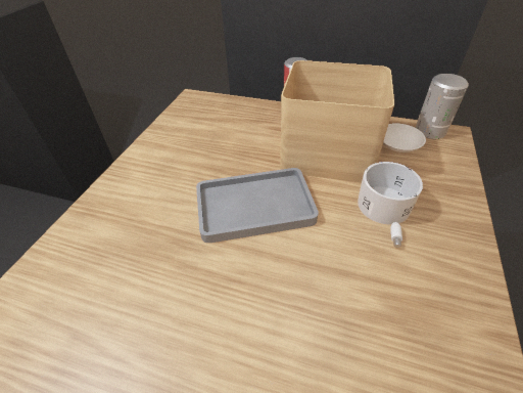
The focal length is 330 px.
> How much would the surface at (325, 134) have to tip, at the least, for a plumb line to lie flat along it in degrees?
0 deg.
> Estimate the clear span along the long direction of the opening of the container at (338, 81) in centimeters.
18 centimetres.
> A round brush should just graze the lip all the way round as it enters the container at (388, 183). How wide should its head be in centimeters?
9 centimetres.
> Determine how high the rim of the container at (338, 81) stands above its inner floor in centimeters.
16 centimetres.
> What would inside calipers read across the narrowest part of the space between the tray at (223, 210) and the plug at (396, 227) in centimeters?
12 centimetres.
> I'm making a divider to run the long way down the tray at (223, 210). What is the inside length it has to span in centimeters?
19 centimetres.
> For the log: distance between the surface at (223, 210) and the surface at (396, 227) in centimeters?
29 centimetres.
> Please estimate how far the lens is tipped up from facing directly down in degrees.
45 deg.
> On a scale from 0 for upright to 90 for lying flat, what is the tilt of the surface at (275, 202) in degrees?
90 deg.
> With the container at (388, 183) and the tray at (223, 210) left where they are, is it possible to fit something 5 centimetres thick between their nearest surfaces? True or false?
True.
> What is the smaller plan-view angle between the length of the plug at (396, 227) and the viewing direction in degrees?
14 deg.
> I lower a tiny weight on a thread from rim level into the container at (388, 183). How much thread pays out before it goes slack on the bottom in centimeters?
6 centimetres.
